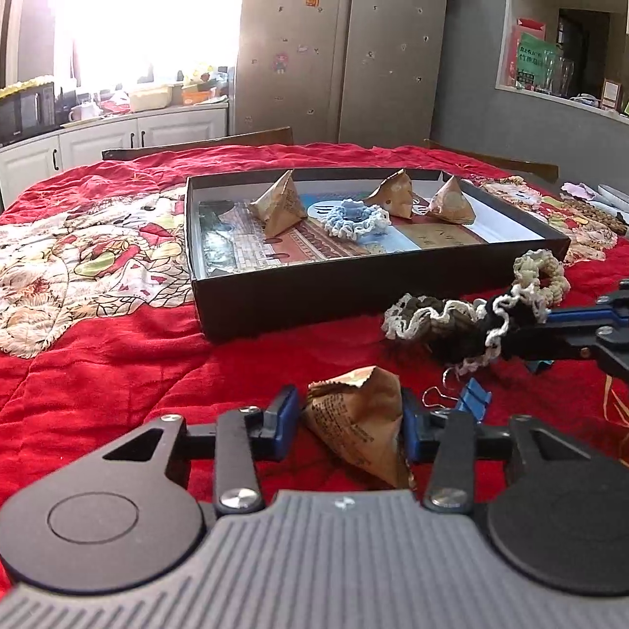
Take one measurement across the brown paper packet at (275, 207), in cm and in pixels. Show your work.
Real size: about 4.1 cm
Opposite edges: (258, 218), (298, 193)
Size in pixels = sqrt((298 - 258)^2 + (218 - 193)^2) = 47 px
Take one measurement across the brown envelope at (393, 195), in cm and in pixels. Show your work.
Real size: about 4.5 cm
Opposite edges: (381, 183), (411, 214)
Size in pixels = sqrt((411 - 381)^2 + (214 - 183)^2) = 43 px
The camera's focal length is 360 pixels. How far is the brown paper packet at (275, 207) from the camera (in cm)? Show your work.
Distance from the camera = focal length * real size / size in pixels = 360 * 4.1 / 47 = 31.4 cm
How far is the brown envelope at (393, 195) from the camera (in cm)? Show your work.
Distance from the camera = focal length * real size / size in pixels = 360 * 4.5 / 43 = 37.7 cm
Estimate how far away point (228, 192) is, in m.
0.35
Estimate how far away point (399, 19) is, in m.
1.18
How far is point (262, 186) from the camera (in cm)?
36.2
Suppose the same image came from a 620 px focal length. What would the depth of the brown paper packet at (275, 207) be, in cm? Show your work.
Distance from the camera = focal length * real size / size in pixels = 620 * 4.1 / 47 = 54.1 cm
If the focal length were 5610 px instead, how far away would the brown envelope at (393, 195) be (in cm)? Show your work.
Distance from the camera = focal length * real size / size in pixels = 5610 * 4.5 / 43 = 587.1 cm
